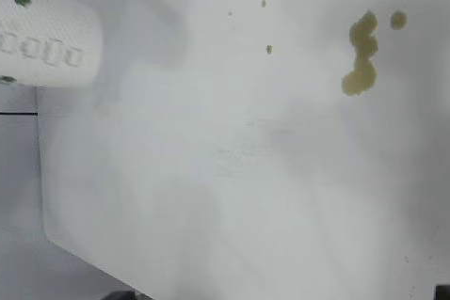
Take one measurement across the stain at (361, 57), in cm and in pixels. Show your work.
Physical span ≈ 6.1 cm
Endpoints: (356, 94), (369, 12)
Span in the image = √((369 - 356)² + (94 - 12)²) = 83 px
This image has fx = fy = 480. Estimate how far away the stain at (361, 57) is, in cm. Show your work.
Depth = focal length × physical span / span in the image = 480 × 6.1 / 83 = 35.3 cm
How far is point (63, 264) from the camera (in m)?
0.913
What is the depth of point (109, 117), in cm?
64.4
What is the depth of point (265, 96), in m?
0.444
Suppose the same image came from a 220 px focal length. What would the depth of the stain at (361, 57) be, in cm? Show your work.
Depth = focal length × physical span / span in the image = 220 × 6.1 / 83 = 16.2 cm
